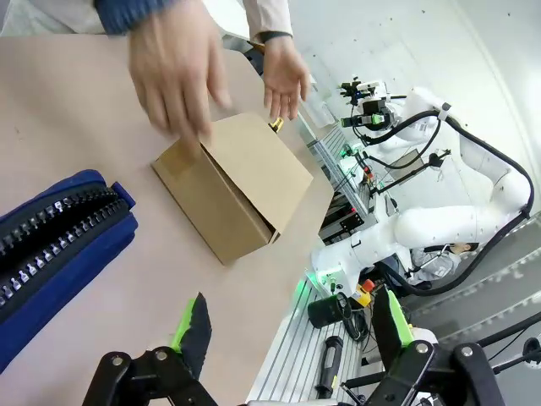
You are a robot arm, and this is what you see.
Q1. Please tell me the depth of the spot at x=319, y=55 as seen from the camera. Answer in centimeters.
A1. Estimated at 297.0 centimeters.

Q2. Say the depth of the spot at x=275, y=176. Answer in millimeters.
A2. It's roughly 492 millimeters from the lens.

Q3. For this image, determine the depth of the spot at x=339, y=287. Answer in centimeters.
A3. 95.8 centimeters or so.

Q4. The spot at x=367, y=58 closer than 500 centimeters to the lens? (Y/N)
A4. Y

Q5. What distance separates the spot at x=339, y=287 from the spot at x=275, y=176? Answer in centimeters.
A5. ~59.8 centimeters

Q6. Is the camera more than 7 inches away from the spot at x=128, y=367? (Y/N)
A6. N

